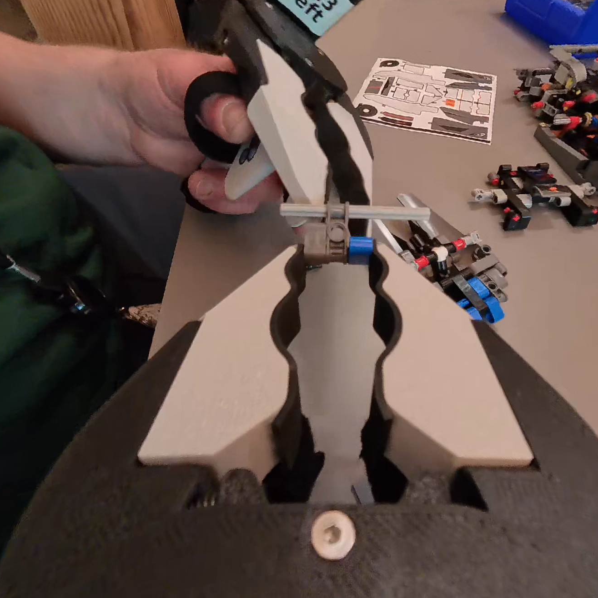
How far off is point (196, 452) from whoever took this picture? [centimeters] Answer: Approximately 6.7 cm.
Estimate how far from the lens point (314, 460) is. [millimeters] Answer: Approximately 187 mm.
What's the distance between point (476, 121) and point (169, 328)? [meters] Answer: Approximately 0.356 m.
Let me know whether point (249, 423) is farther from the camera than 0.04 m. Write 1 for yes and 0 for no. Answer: 1
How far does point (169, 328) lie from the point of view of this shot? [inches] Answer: Approximately 9.3 in.
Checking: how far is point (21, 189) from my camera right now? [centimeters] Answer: Approximately 23.8 cm.
